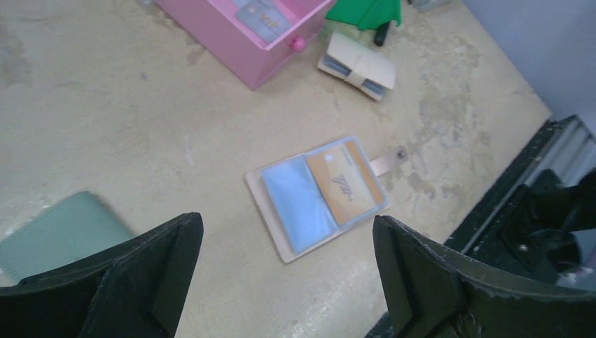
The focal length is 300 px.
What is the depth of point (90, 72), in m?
0.31
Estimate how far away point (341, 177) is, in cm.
35.7
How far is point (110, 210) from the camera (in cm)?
28.0
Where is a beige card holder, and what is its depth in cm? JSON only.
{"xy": [348, 60], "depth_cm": 40.5}
